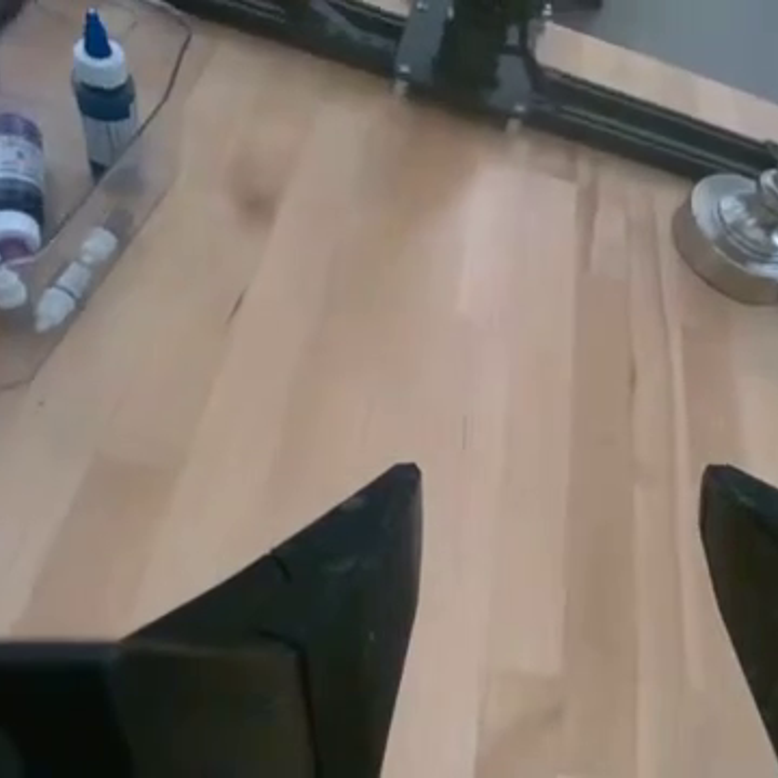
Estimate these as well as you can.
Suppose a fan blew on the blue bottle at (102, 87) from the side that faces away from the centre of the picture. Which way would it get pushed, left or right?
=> Right
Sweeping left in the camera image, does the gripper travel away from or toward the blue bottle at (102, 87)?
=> Toward
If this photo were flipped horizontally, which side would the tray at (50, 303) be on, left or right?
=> Right
